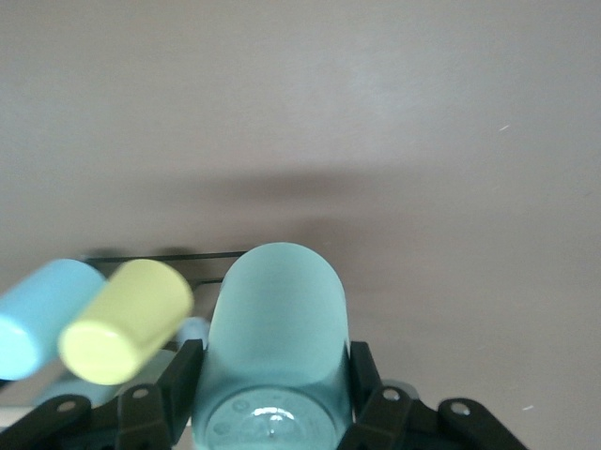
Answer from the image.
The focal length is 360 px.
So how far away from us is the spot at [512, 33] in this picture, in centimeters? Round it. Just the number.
33
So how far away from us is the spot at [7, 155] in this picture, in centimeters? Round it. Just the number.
39
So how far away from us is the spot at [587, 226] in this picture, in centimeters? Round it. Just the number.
37
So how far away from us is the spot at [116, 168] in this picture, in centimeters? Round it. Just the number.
39
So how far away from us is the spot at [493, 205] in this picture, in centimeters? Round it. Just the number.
37
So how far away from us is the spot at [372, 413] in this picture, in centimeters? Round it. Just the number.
10
